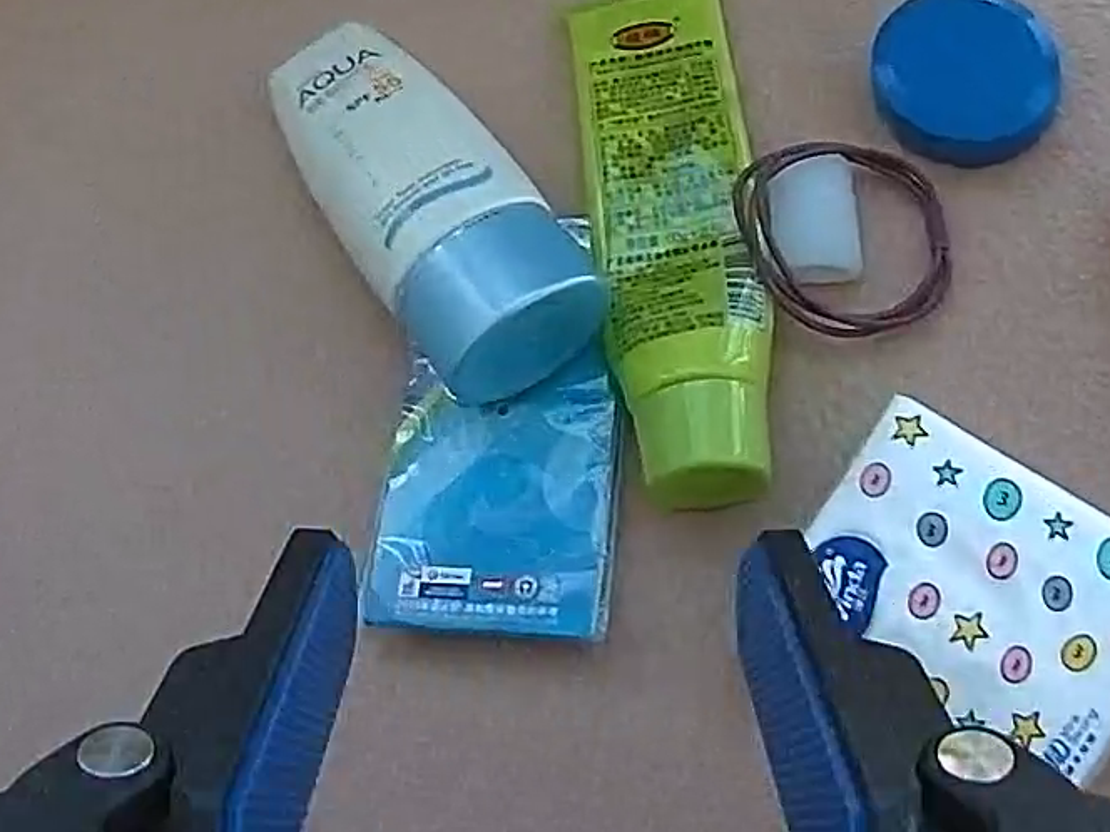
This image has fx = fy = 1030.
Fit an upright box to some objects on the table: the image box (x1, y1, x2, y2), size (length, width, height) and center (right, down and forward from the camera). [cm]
- blue round lid: [395, 202, 608, 406]; [4.1, 3.2, 3.6]; [-0.9, -2.3, 24.0] cm

